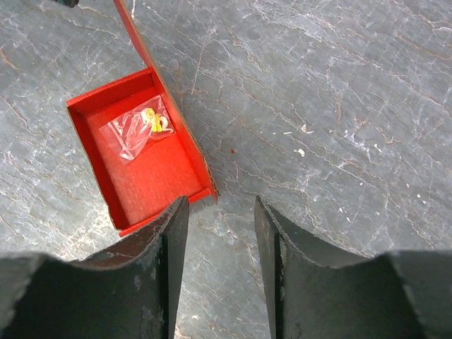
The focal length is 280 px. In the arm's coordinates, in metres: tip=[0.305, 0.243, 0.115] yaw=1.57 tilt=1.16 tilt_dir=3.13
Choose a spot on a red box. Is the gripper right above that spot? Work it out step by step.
Red box: pixel (170, 169)
Going straight down, the gripper lands at: (217, 222)
Offset right in the picture ~ -0.044 m
Offset up in the picture ~ 0.048 m
Picture right, in the arm's axes = (cos(yaw), sin(yaw)) = (cos(1.57), sin(1.57)) = (0.001, 1.000)
Picture up, in the arm's axes = (-sin(yaw), cos(yaw)) = (-1.000, 0.001)
Move = offset right * picture right + offset up * picture up = -0.044 * (0.001, 1.000) + 0.048 * (-1.000, 0.001) = (-0.048, -0.044) m
New position = tip + move = (0.305, 0.243) + (-0.048, -0.044) = (0.257, 0.199) m
Distance to move = sqrt((-0.048)**2 + (-0.044)**2) = 0.065 m
Lined up (within 0.02 m)? 0.065 >= 0.02, so no
